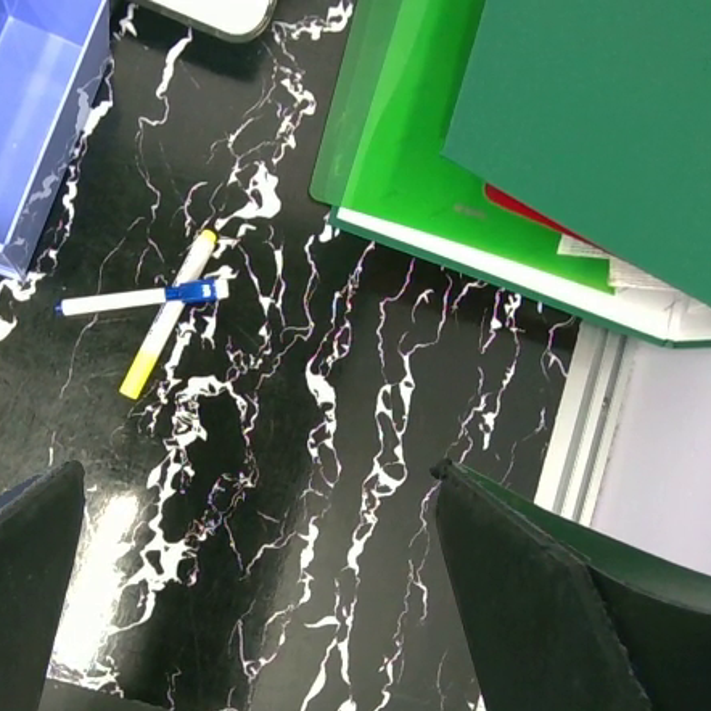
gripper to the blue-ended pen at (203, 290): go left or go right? left
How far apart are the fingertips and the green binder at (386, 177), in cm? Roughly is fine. 36 cm
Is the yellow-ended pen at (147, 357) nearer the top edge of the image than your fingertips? yes
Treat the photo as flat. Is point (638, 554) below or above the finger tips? below
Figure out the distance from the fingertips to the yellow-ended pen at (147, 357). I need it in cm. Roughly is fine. 28 cm
